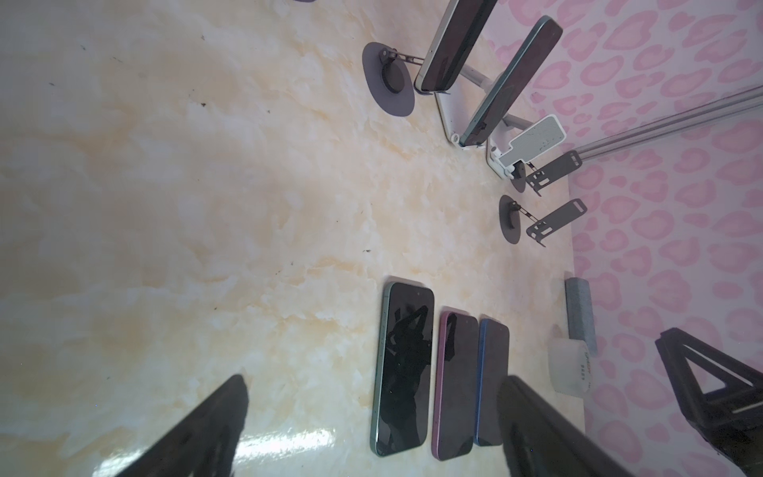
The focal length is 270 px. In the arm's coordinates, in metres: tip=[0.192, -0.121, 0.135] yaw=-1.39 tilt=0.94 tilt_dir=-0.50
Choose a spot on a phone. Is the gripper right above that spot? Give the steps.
Phone: at (403, 360)
Spot straight below the gripper: (255, 344)
Gap right in the image ~ 0.141 m
Gap up in the image ~ -0.027 m
Image right, in the arm's axes = (cos(yaw), sin(yaw)) = (cos(-1.39), sin(-1.39)) = (0.180, -0.984)
Image up, in the arm's axes = (-sin(yaw), cos(yaw)) = (0.984, 0.180)
Move = gap right * image right + gap up * image up = 0.141 * (0.180, -0.984) + (-0.027) * (0.984, 0.180) = (-0.001, -0.144) m
New position = tip + move = (0.192, -0.121) + (-0.001, -0.144) = (0.191, -0.265) m
Distance to move = sqrt((-0.001)**2 + (-0.144)**2) = 0.144 m
Lined up (within 0.02 m)? 0.144 >= 0.02, so no
